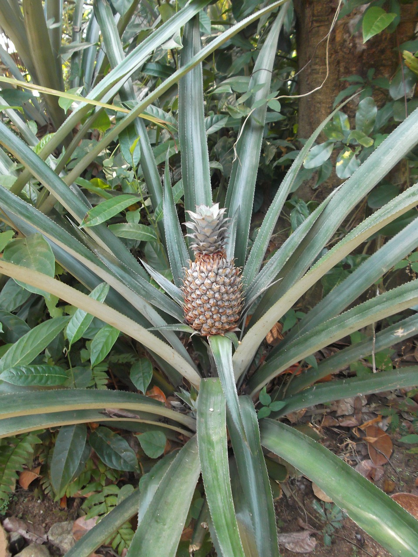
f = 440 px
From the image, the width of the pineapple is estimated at 0.09 m.
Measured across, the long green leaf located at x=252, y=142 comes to 0.04 m.
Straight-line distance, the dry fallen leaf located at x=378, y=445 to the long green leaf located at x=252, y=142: 0.62 m.
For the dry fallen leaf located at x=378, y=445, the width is 0.05 m.
